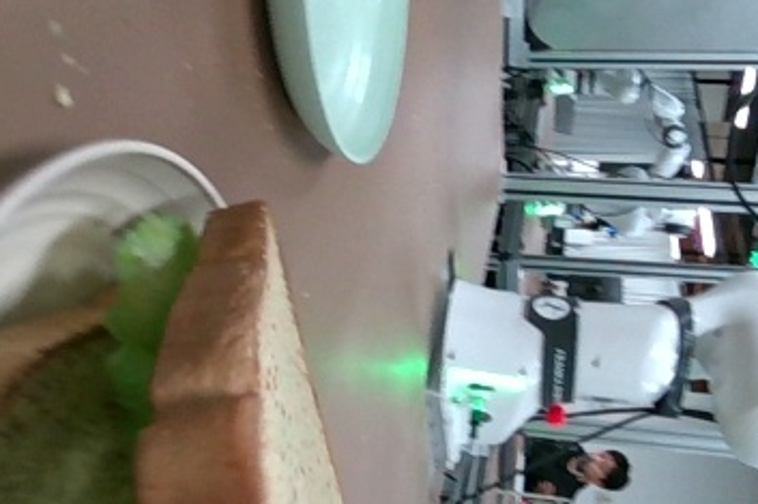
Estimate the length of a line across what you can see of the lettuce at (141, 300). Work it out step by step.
Real size ≈ 5.0 cm
Opposite edges: (115, 392), (166, 214)
Apparent size = √((166 - 115)² + (392 - 214)²) = 185 px
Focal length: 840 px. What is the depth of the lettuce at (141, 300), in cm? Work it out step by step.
Depth = focal length · real size / apparent size = 840 · 5.0 / 185 = 22.7 cm
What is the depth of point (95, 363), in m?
0.21
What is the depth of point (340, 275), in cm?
53.3
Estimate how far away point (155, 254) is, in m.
0.22
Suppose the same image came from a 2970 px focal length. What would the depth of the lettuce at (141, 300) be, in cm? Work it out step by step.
Depth = focal length · real size / apparent size = 2970 · 5.0 / 185 = 80.3 cm
